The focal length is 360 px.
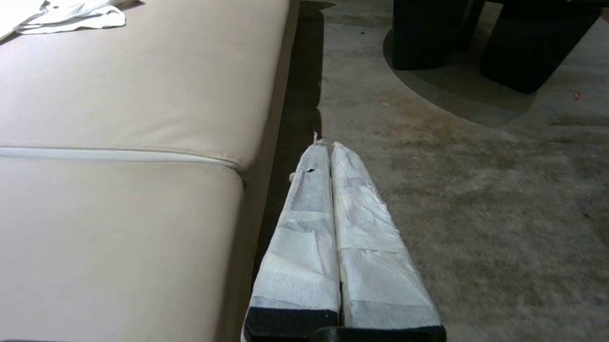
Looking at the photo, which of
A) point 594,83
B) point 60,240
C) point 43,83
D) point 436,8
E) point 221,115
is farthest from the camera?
point 594,83

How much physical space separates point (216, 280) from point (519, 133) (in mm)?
1203

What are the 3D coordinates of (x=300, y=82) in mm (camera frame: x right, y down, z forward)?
(-21, -342, 1416)

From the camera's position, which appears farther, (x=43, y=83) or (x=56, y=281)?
(x=43, y=83)

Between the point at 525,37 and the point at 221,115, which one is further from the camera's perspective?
the point at 525,37

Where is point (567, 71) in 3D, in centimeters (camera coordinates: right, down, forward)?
(110.6, -41.8, 155.6)

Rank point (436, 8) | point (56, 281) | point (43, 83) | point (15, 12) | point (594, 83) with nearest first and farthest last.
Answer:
1. point (56, 281)
2. point (43, 83)
3. point (15, 12)
4. point (436, 8)
5. point (594, 83)

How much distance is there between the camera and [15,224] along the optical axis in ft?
1.271

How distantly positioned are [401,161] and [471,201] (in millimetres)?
223

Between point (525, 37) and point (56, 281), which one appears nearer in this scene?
point (56, 281)

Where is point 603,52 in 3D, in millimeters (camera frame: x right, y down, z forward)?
(1371, -544, 1706)

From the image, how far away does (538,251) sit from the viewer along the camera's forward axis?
89.7cm

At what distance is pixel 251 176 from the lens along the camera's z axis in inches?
19.98

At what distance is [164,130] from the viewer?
1.685 ft

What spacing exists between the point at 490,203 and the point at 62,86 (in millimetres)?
1022

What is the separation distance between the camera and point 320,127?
1.214 metres

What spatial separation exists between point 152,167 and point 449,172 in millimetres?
877

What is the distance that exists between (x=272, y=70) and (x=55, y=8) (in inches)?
20.37

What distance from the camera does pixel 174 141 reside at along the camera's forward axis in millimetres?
498

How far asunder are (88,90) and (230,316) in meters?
0.445

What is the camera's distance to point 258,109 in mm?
574

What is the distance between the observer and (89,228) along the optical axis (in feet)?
1.270

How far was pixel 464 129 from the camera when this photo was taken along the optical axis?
122.7 centimetres
